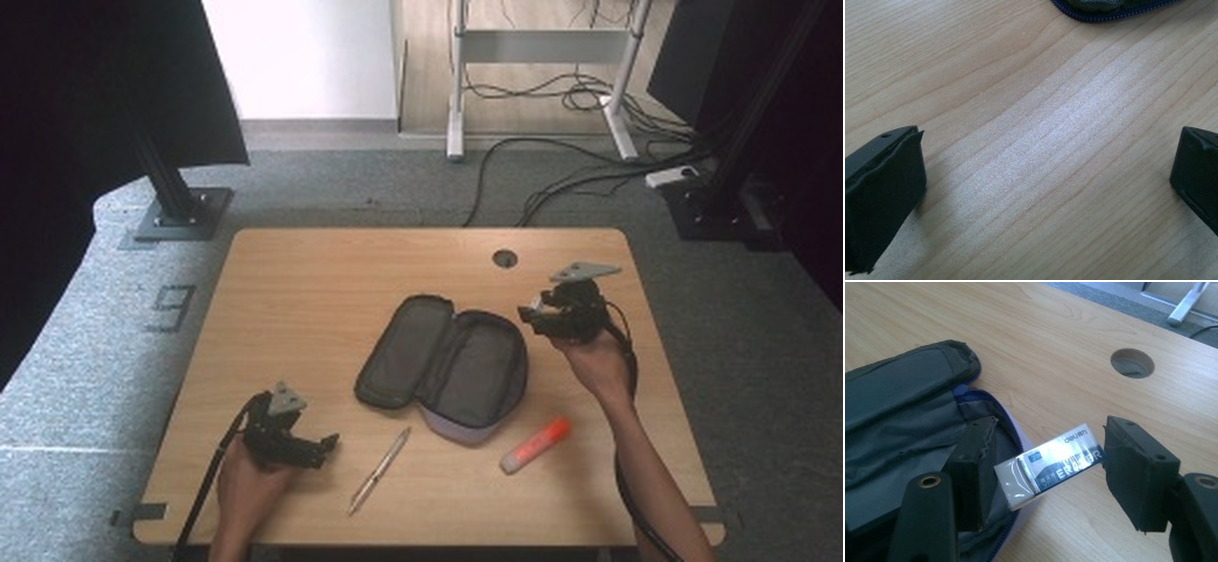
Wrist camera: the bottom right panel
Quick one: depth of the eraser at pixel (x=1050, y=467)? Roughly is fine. 9 centimeters from the camera.
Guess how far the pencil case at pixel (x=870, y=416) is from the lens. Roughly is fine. Close to 21 centimeters.
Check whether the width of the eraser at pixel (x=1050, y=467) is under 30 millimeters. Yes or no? yes
